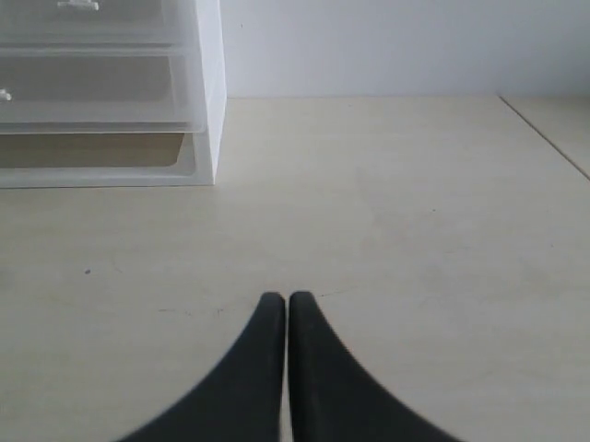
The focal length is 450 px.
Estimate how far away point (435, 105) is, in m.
0.651
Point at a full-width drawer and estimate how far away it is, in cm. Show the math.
Position in the image: (80, 89)
Edge pixels: (102, 55), (102, 122)
Apparent size = 122 − 55 = 67 px
Actual size ≈ 6.3 cm
Depth = focal length × actual size ÷ apparent size = 450 × 6.3 ÷ 67 = 42.3 cm
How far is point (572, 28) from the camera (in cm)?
62.6
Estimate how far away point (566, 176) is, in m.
0.496
